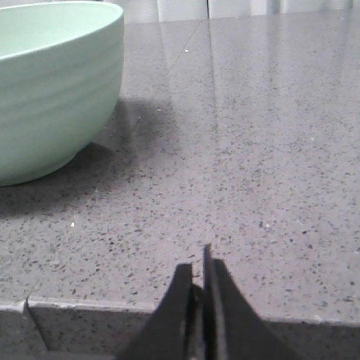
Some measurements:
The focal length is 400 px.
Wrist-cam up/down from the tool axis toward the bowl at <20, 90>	Up
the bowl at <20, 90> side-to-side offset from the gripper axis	Left 0.093 meters
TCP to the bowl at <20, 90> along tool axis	0.111 meters
